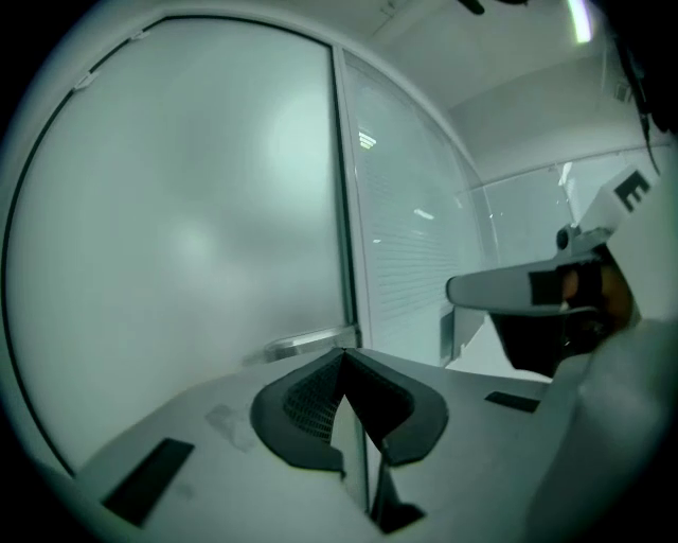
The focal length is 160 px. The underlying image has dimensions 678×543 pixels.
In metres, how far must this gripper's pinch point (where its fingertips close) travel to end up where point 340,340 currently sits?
0.196

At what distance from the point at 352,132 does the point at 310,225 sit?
0.309 m

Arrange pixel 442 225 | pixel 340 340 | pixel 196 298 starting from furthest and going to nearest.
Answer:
pixel 442 225 → pixel 340 340 → pixel 196 298

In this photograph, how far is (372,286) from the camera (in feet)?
1.087

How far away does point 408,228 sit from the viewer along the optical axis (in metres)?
0.458

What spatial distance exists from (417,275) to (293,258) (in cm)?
37.3

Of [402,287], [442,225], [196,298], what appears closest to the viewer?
[196,298]

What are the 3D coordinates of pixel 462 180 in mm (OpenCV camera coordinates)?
(942, -708, 982)

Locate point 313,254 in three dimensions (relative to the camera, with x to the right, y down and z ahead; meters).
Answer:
(-0.055, -0.032, 0.299)

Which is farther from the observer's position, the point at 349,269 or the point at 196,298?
the point at 349,269

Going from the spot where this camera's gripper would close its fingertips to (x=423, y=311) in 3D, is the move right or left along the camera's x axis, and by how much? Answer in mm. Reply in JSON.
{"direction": "right", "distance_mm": 253}

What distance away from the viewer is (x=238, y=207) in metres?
0.228

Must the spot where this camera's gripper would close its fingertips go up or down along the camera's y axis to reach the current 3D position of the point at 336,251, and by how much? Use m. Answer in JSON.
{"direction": "up", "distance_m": 0.093}

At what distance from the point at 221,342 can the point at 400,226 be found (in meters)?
0.485

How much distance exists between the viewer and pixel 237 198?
228 millimetres

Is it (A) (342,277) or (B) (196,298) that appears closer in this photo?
(B) (196,298)

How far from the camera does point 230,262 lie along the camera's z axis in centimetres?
21.8

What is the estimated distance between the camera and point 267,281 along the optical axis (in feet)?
0.815

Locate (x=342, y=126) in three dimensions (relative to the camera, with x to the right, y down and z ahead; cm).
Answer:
(0.1, -38.4, 34.0)

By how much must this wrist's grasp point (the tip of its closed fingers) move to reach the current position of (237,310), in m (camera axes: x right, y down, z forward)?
(-0.169, 0.007, 0.109)

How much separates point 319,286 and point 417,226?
39.3 centimetres

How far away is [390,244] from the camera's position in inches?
15.74

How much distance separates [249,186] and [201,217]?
9.7 centimetres

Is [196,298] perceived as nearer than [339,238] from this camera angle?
Yes

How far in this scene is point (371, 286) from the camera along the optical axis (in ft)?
1.084

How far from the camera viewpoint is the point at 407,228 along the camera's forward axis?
454 mm
